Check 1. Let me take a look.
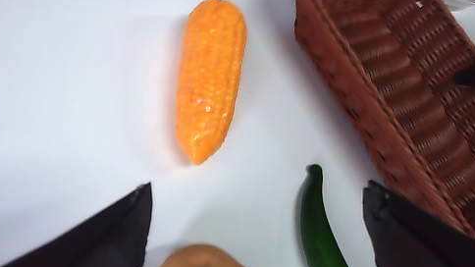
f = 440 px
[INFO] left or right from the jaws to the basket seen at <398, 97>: right
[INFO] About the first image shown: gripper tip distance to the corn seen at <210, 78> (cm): 18.2
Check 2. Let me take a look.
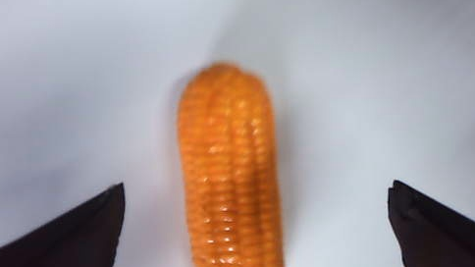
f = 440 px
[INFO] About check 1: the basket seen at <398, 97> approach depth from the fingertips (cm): 29.7
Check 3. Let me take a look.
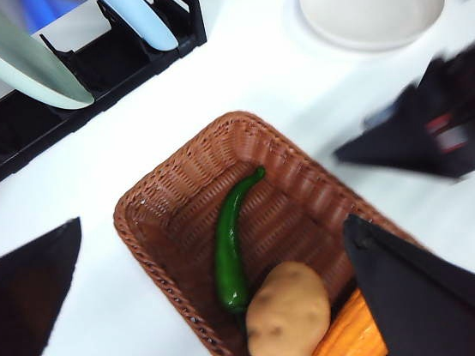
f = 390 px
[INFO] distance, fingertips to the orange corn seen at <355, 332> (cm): 24.6
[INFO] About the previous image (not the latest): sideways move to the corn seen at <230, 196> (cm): 1.3 left
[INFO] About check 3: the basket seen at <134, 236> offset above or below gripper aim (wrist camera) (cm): 14.3 down
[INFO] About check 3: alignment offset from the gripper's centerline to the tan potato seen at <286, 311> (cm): 6.0 right; 16.6 down
